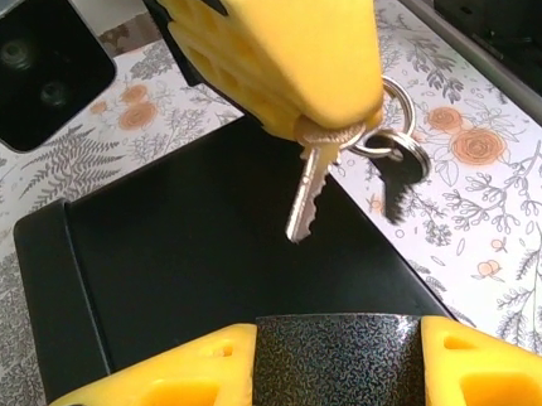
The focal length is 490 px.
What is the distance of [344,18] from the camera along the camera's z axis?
0.102 m

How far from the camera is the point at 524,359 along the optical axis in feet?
0.234

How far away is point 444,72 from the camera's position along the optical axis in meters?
0.424

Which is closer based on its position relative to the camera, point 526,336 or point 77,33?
point 77,33

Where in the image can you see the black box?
[209,254]

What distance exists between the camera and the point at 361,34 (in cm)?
10.3

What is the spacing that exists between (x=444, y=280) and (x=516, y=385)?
0.815ft

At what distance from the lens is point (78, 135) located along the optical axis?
51.4 centimetres

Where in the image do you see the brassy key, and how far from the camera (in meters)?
(310, 188), 0.110 meters

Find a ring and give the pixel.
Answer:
(396, 134)

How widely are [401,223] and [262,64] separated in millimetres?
253

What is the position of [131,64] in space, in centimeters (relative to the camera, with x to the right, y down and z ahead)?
(-16.0, -16.0, 57.6)

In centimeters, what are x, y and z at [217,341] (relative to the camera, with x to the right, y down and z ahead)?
(-0.9, 2.3, 8.6)

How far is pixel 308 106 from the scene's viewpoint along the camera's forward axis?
10.6cm

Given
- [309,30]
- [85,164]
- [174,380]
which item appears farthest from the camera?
[85,164]

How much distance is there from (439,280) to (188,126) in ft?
0.913

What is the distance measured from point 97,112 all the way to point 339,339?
50.1 centimetres

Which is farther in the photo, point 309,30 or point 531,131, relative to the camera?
point 531,131

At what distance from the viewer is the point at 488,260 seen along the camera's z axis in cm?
30.3

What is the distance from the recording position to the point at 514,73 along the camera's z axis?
0.395 metres
